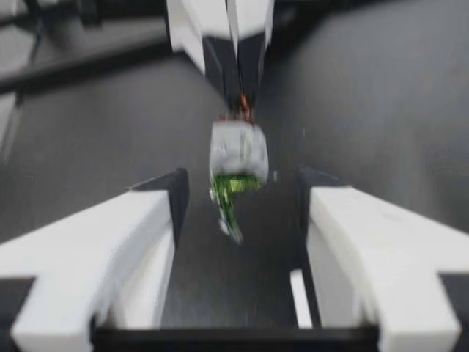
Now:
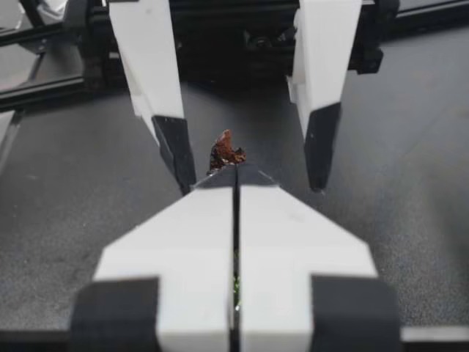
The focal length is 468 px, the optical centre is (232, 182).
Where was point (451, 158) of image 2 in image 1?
[442, 118]
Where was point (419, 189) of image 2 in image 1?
[411, 149]
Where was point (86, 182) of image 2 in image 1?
[89, 159]
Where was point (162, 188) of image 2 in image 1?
[163, 161]
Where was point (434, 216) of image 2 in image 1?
[426, 174]
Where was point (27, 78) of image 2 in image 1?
[26, 61]
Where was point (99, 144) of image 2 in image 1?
[100, 122]
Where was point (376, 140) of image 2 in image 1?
[368, 104]
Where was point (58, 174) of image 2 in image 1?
[63, 153]
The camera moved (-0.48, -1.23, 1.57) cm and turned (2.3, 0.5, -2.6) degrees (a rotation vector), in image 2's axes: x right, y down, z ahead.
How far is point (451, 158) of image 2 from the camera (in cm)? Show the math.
In image 1: (442, 118)
Lens distortion: small
Corrected for the turn = (442, 118) rotated by (-2.3, -0.5, 2.6) degrees = (438, 147)
Disparity in x = 438 - 451 = -13 px
Pixels from centre = 438 - 232 = 206 px
Depth = (focal length * move right - pixels from centre * move ahead) / disparity = (468 * (-0.48) - 206 * 1.57) / (-13) = (-224.64 - 323.42) / (-13) = -548.06 / (-13) = 42.2 cm
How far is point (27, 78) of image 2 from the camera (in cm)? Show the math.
In image 1: (26, 61)
Lens distortion: small
Corrected for the turn = (26, 61) rotated by (-2.3, -0.5, 2.6) degrees = (28, 71)
Disparity in y = 71 - 78 = -7 px, too small to triangulate
Depth by eye ≈ 65.6 cm
